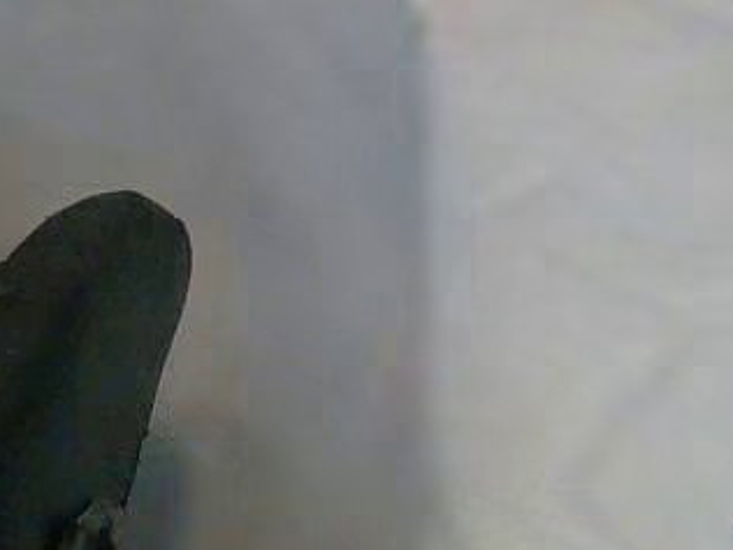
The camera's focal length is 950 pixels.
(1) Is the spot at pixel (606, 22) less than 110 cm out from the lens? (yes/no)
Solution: yes
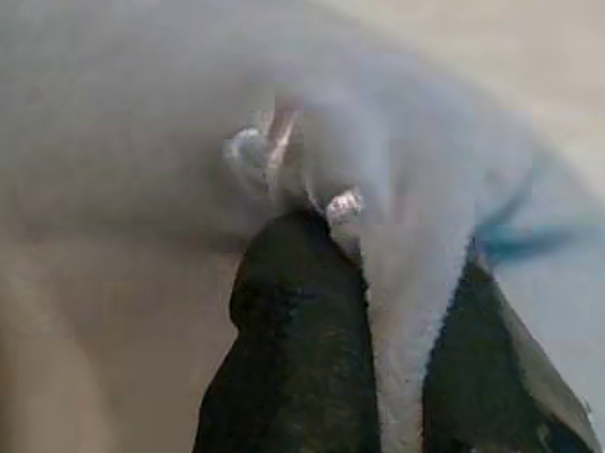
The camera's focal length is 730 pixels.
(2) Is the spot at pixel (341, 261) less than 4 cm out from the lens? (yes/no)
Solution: no
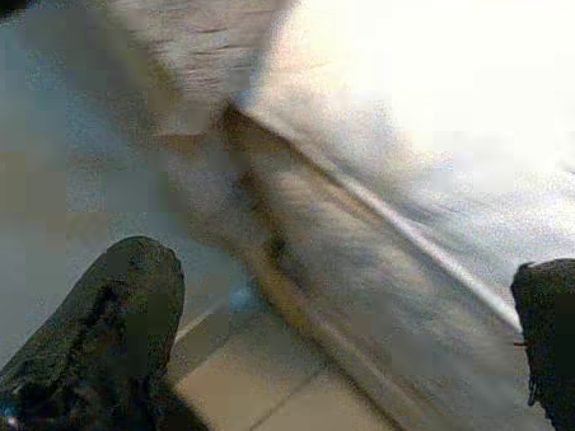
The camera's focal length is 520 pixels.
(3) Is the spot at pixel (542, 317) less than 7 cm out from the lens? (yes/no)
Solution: no
